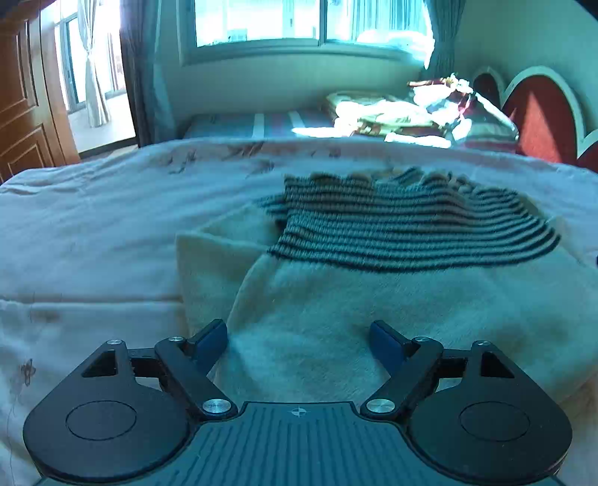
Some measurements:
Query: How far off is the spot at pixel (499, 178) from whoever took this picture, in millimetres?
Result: 355 mm
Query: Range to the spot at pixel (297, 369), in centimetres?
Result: 14.1 cm
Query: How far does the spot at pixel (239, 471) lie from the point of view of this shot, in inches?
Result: 1.8 in
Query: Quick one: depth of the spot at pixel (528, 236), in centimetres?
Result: 22.6 cm
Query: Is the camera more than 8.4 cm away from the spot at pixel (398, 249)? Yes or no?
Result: Yes
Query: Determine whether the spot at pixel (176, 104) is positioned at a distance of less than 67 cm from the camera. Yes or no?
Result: No
